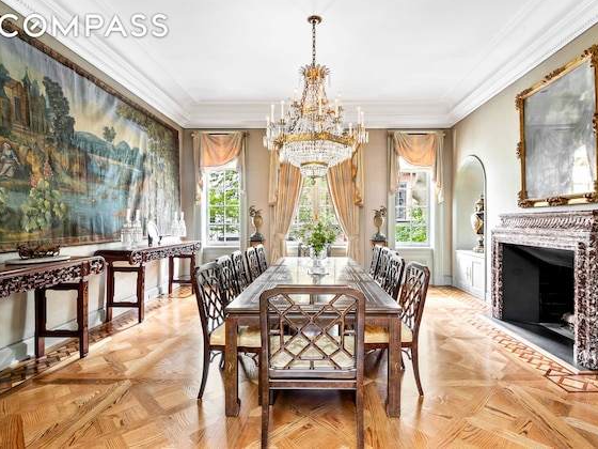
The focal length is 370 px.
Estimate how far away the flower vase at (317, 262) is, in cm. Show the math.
Endpoints: (322, 249), (320, 276)
Real size ≈ 26.4 cm
Apparent size = √((322 − 320)² + (276 − 249)²) = 27 px
Distance from the camera = focal length × real size / apparent size = 370 × 26.4 / 27 = 361.8 cm
